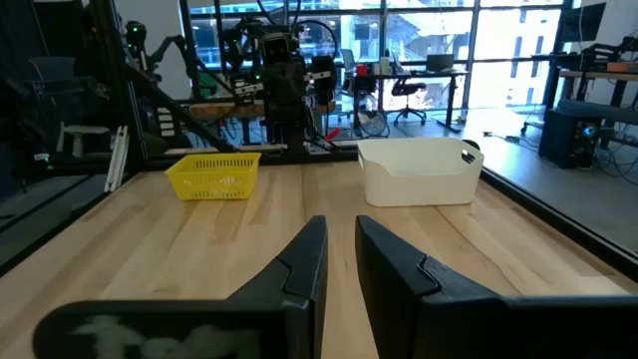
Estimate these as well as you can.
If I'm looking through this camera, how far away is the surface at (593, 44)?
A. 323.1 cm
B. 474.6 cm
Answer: A
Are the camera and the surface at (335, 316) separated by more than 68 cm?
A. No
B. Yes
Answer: A
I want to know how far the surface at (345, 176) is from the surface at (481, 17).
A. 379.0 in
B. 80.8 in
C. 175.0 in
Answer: C
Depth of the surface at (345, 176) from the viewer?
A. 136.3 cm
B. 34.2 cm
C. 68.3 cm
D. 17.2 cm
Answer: C
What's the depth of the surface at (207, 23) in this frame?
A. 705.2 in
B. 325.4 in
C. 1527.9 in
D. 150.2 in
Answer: D
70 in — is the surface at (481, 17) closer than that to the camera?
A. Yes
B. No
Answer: B
